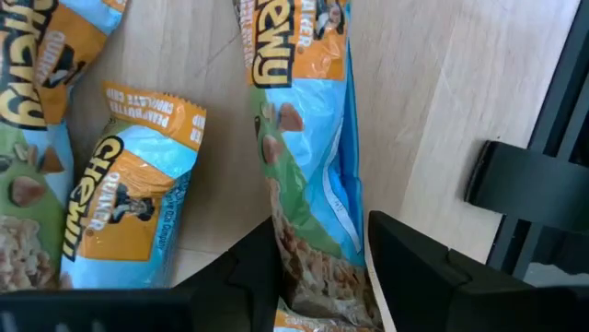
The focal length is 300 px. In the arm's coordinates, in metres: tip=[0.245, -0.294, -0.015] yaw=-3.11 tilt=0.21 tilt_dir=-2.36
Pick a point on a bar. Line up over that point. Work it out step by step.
Bar: at (317, 268)
Going straight down, the gripper lands at: (324, 221)
Gap right in the image ≈ -0.010 m
Gap up in the image ≈ 0.001 m
Image right, in the arm's axes = (cos(yaw), sin(yaw)) = (cos(-3.11), sin(-3.11)) = (-1.000, -0.032)
Image up, in the arm's axes = (-sin(yaw), cos(yaw)) = (0.032, -1.000)
Move = gap right × image right + gap up × image up = -0.010 × (-1.000, -0.032) + 0.001 × (0.032, -1.000) = (0.010, -0.001) m
Goal = tip + move = (0.245, -0.294) + (0.010, -0.001) = (0.255, -0.295) m
Length of the move = √(0.010² + (-0.001)²) = 0.010 m
Lined up to begin with (within 0.02 m)? 0.010 < 0.02, so yes
